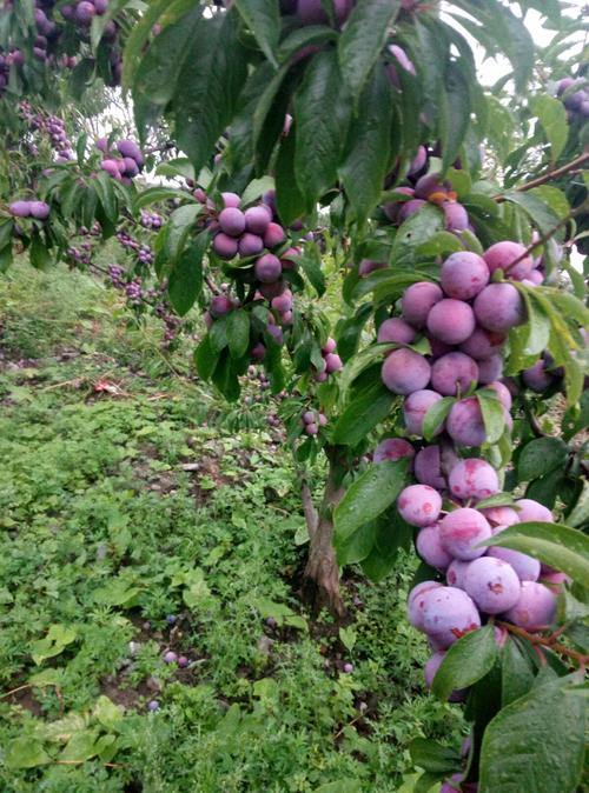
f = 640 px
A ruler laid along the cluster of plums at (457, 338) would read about 15.0 centimeters.
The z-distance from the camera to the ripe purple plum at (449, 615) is 39.1 centimeters.
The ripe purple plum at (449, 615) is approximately 3.8 centimeters in width.
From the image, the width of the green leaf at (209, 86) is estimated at 3.8 centimeters.
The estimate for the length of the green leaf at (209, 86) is 10.3 centimeters.
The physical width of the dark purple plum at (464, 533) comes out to 3.3 centimeters.
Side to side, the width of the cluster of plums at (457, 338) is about 8.9 centimeters.
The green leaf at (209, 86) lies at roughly 40.8 centimeters from the camera.
